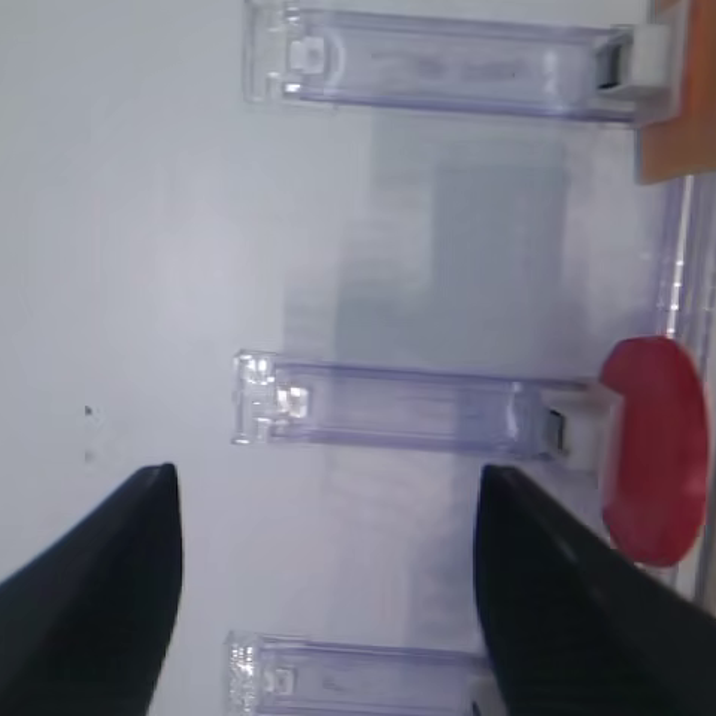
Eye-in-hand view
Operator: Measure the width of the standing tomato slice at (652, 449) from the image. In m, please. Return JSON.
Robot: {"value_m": 0.033}
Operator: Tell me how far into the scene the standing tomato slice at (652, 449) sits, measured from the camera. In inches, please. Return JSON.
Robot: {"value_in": 9.5}
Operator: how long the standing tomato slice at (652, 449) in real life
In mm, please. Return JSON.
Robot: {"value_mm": 77}
